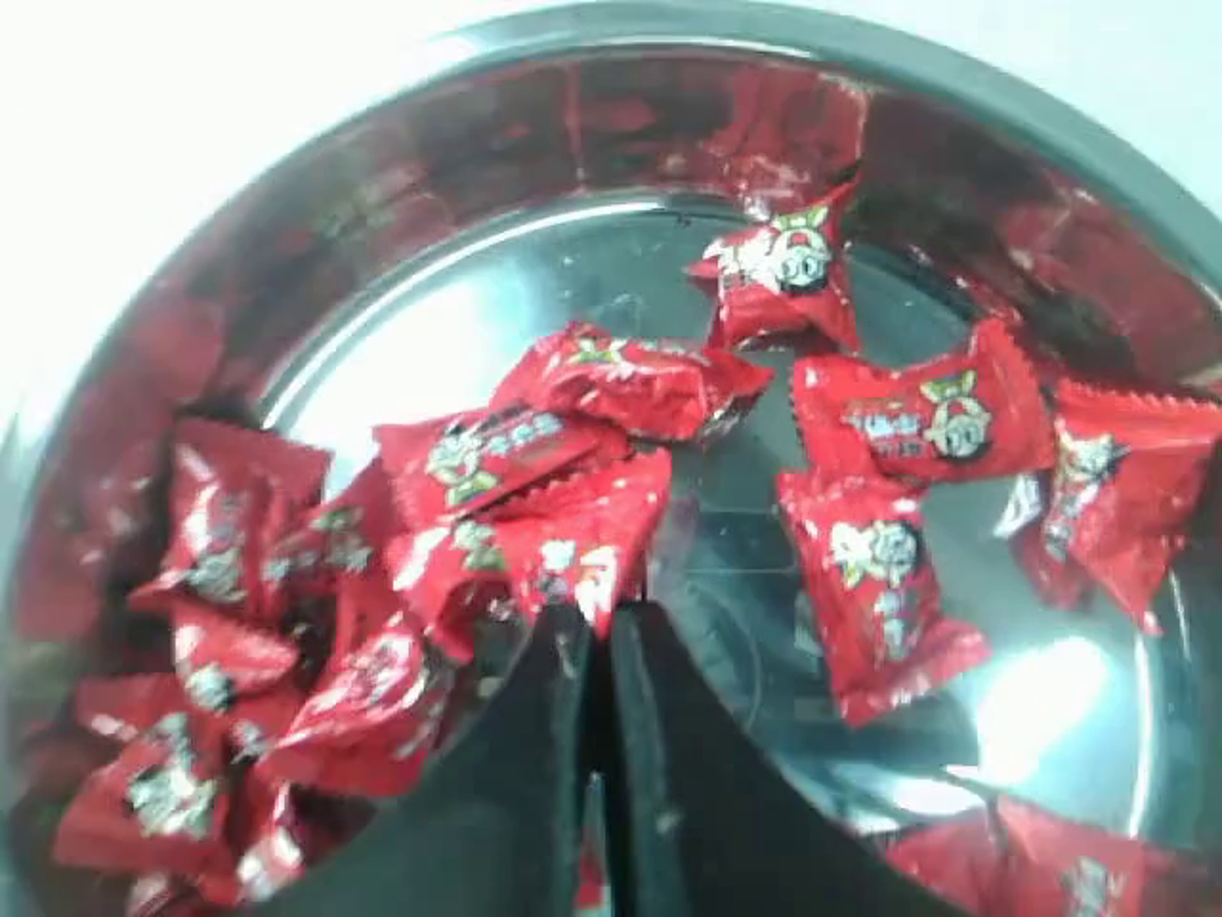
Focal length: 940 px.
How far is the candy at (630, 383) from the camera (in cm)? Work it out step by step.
Physical size ≈ 4.4 cm
Edge pixels: (520, 361), (746, 406)
Size in the image = √((746 - 520)² + (406 - 361)²) = 230 px
Depth = focal length × physical size / size in the image = 940 × 4.4 / 230 = 18.0 cm
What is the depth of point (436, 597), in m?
0.162
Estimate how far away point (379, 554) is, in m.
0.173
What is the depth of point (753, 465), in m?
0.180
